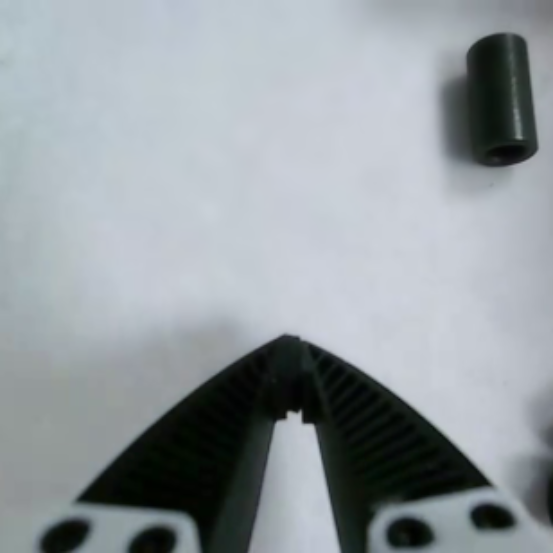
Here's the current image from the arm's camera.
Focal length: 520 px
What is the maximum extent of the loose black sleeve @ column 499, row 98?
approx. 1.5 inches
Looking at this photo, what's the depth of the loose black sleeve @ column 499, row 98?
approx. 6.0 inches
